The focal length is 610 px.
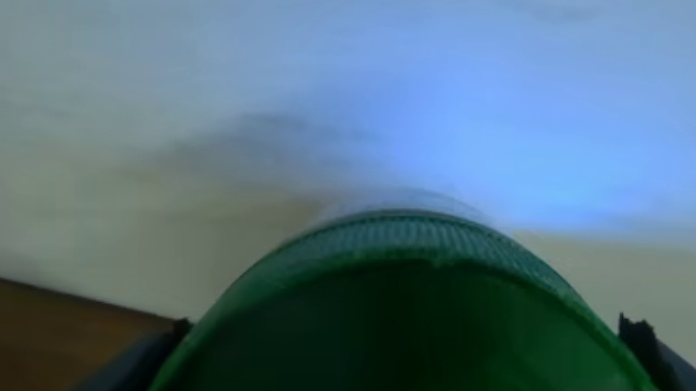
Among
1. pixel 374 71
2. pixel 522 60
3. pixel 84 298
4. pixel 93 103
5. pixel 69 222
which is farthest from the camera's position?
pixel 84 298

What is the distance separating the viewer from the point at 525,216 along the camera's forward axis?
200 millimetres

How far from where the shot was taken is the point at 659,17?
139 millimetres

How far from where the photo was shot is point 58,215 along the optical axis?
30.4 cm

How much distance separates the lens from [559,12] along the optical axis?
14.7 centimetres

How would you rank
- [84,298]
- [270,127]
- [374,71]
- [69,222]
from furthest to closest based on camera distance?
[84,298] > [69,222] > [270,127] > [374,71]

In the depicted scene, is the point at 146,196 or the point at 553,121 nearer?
the point at 553,121

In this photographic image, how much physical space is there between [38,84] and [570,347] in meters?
0.23

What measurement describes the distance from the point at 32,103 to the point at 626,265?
0.771ft

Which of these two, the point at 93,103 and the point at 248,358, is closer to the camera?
the point at 248,358

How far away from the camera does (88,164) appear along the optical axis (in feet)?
0.88

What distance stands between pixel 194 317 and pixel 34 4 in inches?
6.96

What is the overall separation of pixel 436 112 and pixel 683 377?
124mm

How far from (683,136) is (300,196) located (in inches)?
5.26

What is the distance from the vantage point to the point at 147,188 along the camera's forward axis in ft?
0.86

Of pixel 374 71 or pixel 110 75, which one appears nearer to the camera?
pixel 374 71

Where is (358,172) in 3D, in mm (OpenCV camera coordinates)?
(4, -9, 213)

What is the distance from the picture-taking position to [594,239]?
0.641 feet

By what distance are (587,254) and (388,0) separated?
0.11 m

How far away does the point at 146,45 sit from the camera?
0.677 ft

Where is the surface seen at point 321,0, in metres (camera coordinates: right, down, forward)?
(-0.008, -0.056, 0.170)

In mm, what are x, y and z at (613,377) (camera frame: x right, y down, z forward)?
(30, 21, 69)

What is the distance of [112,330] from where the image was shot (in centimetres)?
34.1
